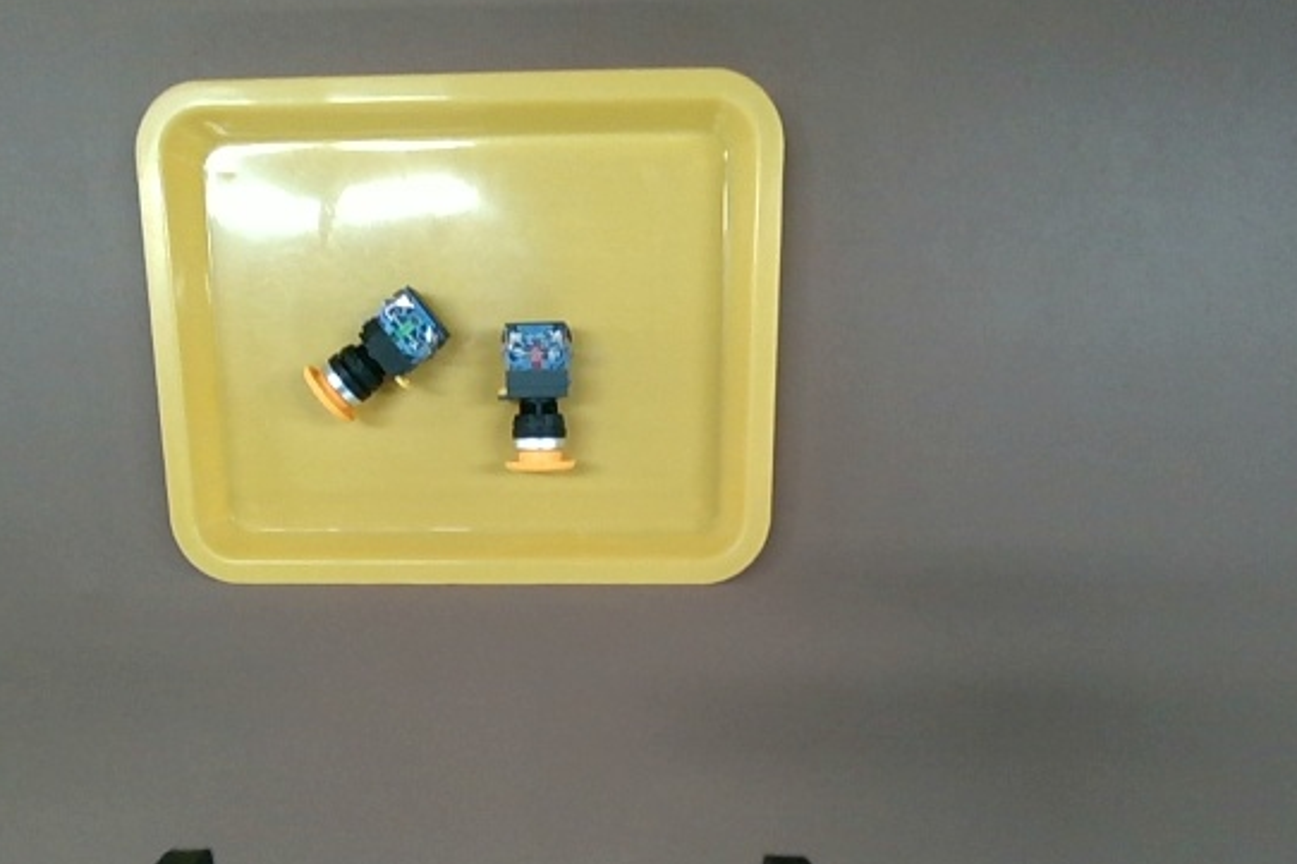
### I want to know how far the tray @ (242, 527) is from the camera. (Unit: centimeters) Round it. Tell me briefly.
Depth: 54cm.

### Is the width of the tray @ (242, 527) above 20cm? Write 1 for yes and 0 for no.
1

